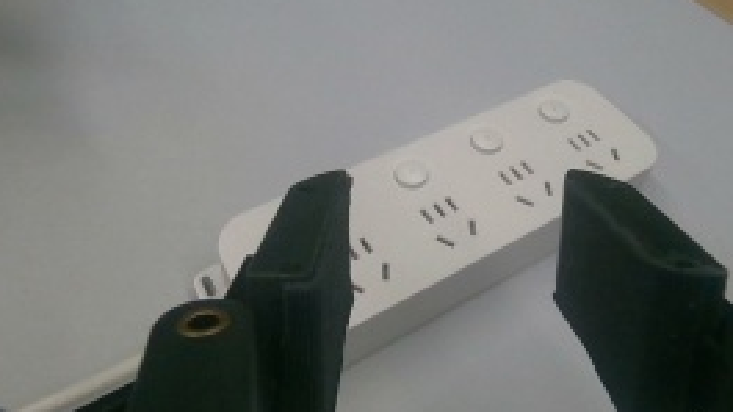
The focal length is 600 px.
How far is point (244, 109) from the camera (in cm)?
33.1
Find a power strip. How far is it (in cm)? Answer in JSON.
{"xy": [457, 197], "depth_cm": 26.0}
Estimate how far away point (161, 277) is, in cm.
26.1
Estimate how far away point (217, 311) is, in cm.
7.0
